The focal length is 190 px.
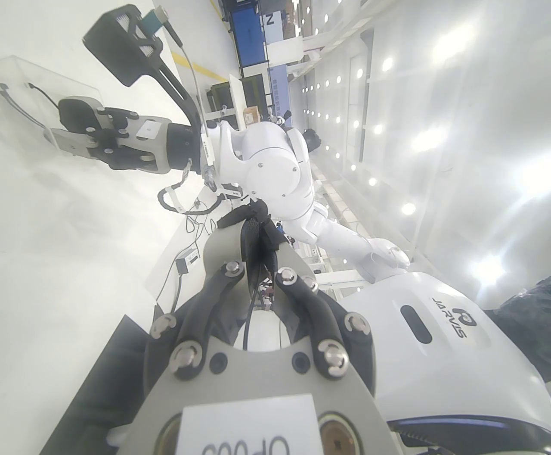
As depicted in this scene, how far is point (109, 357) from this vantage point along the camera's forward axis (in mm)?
266

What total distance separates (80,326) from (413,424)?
491mm

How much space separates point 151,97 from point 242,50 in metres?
6.111

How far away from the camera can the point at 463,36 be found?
2949 mm

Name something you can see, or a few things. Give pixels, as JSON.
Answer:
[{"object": "black zip tie", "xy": [258, 209]}]

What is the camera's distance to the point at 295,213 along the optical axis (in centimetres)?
34.4

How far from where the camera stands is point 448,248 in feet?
12.053

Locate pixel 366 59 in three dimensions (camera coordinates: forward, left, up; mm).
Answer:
(4737, -2502, 4106)

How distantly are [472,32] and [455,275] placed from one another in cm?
393.5

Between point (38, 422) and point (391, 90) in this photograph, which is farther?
point (391, 90)

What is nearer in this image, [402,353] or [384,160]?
[402,353]

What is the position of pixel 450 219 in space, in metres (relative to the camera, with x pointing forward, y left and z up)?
(3.541, -3.425, 0.121)

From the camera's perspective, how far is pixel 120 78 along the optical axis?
15.3 cm

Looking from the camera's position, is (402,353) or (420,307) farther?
(420,307)

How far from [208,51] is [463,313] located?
452.6 centimetres

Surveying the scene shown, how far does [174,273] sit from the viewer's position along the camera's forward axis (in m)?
1.461

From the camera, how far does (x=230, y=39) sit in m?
4.874

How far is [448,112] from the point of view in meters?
3.301
